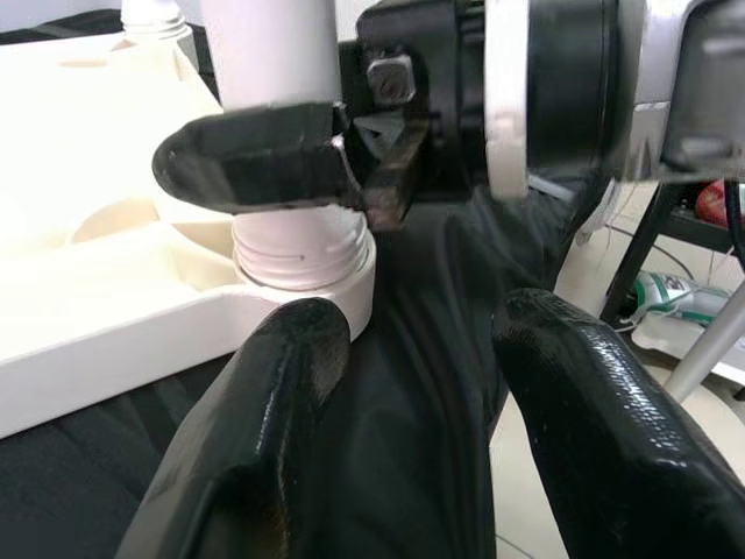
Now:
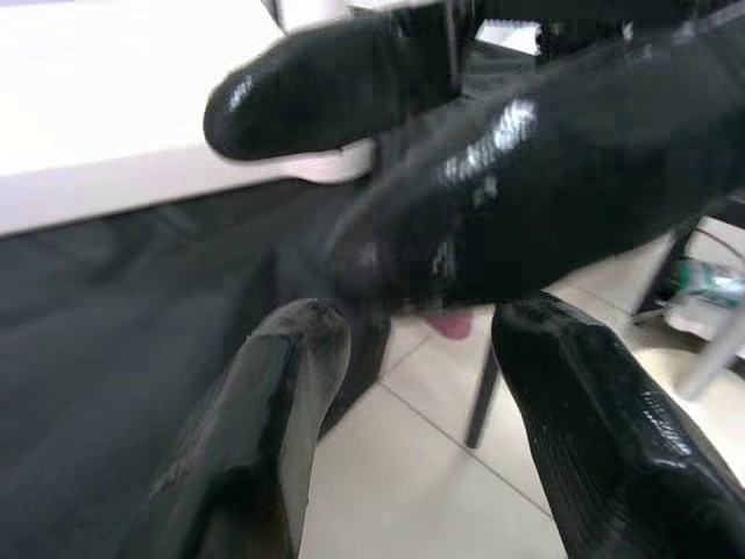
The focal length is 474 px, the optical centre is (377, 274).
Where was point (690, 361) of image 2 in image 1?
[665, 378]
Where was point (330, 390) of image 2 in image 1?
on the gripper
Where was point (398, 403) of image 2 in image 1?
hidden
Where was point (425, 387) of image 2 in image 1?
hidden
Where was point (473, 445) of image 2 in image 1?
hidden
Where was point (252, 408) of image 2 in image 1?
on the gripper
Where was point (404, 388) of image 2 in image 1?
hidden
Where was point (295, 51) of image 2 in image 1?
moved
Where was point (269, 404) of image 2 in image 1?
on the gripper
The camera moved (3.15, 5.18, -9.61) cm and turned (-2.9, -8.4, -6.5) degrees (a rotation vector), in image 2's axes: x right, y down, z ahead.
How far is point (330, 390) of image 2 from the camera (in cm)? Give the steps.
Same point in image 1: it moves with the camera, so can't triangulate
Depth ≈ 9.5 cm
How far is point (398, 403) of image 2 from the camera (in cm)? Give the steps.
Same point in image 1: hidden, so can't triangulate
Depth ≈ 86.7 cm
